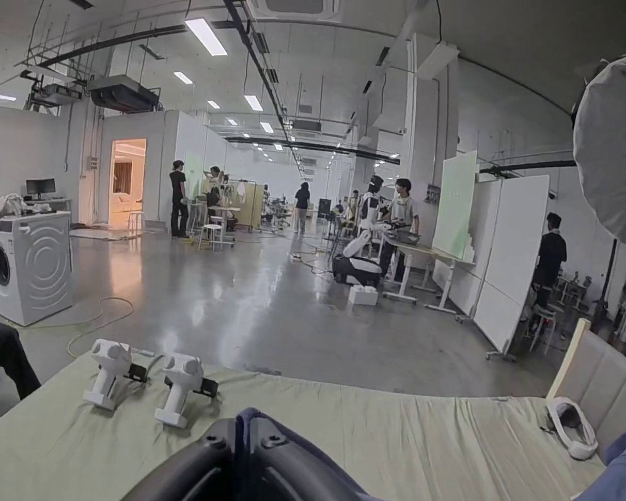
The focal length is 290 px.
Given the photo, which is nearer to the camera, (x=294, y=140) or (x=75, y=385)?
(x=75, y=385)

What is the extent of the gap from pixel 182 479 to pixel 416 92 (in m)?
6.81

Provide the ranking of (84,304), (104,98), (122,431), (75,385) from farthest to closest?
(104,98), (84,304), (75,385), (122,431)

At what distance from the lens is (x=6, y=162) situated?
3543mm

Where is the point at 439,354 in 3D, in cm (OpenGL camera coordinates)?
(119.6, -88.5, -246.4)

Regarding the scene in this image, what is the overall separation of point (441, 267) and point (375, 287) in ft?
5.13

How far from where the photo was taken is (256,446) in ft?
0.24

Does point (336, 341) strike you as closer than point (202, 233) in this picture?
Yes

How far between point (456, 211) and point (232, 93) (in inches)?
232.51

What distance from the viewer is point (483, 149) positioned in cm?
613.1

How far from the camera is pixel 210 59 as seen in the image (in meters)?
5.71

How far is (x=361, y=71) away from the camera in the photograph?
246.65 inches

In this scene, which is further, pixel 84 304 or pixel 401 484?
pixel 84 304

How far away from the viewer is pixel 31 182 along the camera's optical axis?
13.509ft

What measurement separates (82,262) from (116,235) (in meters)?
2.20

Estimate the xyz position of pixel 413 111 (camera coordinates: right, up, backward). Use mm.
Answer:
(2199, 2897, -5624)

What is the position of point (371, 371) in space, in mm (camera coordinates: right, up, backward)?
(453, -852, -2009)

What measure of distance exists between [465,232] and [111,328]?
4115 mm

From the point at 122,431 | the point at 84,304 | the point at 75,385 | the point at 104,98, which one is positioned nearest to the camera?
the point at 122,431

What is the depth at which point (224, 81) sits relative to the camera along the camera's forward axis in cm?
641.2

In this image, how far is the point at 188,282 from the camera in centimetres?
320.4

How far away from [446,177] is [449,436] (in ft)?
14.25

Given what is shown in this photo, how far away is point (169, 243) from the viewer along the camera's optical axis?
511.3cm
